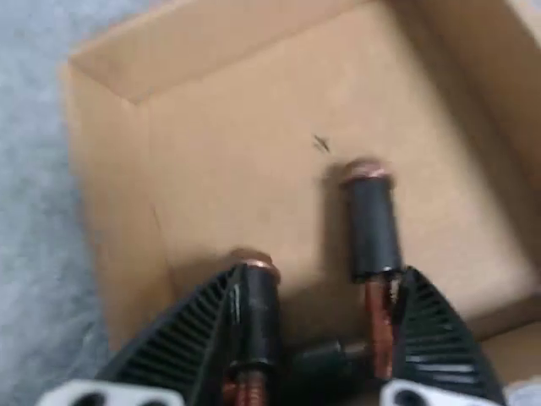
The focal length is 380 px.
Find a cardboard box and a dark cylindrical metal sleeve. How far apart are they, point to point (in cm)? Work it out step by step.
Cardboard box: pixel (199, 103), depth ≈ 18.2 cm
Dark cylindrical metal sleeve: pixel (376, 255), depth ≈ 13.2 cm
Gap across the image ≈ 9.7 cm
Depth gap = 18.2 - 13.2 = 5.0 cm
Straight-line distance = sqrt(gap across the image^2 + depth gap^2) = sqrt(9.7^2 + 5.0^2) = 10.9 cm
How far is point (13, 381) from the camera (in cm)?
16.5
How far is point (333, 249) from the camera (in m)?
0.154
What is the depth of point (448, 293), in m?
0.142
